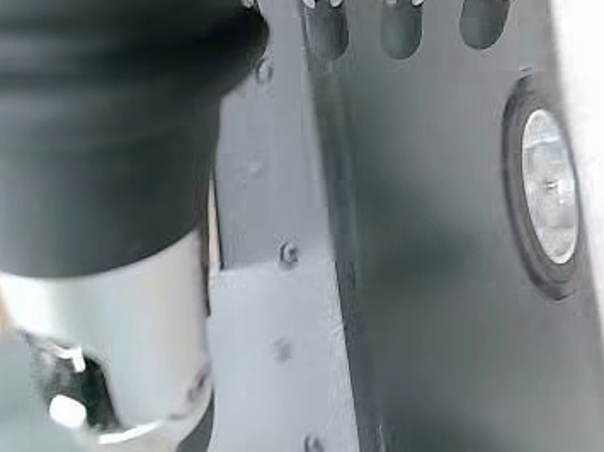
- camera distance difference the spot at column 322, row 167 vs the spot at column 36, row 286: 153 millimetres
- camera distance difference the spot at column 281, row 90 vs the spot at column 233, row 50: 171 millimetres
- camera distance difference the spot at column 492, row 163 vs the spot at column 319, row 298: 155 millimetres
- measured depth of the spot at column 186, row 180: 65 millimetres
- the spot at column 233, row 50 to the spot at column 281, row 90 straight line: 175 millimetres
